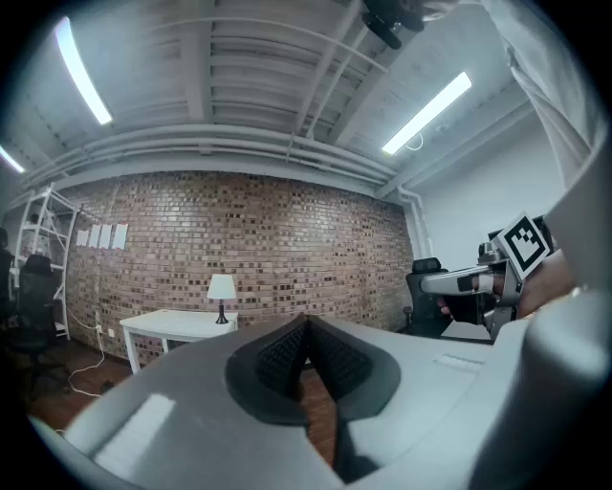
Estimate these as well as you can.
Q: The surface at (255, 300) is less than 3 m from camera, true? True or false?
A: True.
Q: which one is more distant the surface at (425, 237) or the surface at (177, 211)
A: The surface at (425, 237).
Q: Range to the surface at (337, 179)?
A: 2.13 m.
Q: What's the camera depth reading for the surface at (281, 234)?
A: 1.63 m.
